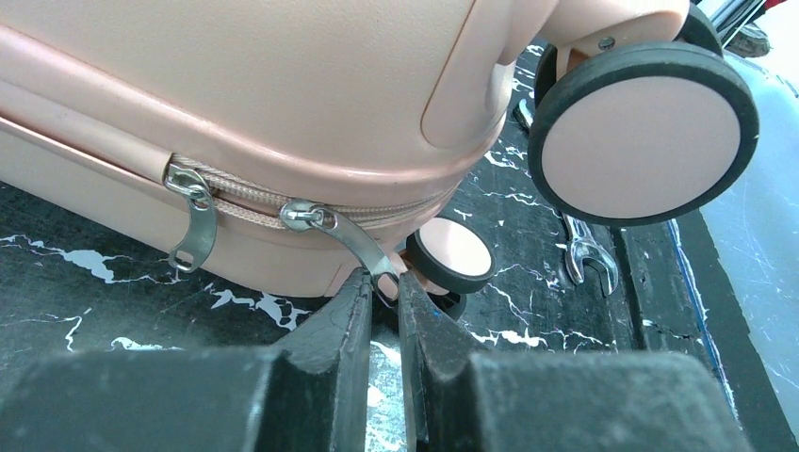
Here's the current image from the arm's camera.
Question: Someone who gets it wrong says the wheel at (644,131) is on which side of the gripper in the camera view, right or left?
Answer: Left

Question: If the robot was trying to centre the wheel, did its aim overshoot to the left?
Answer: Yes

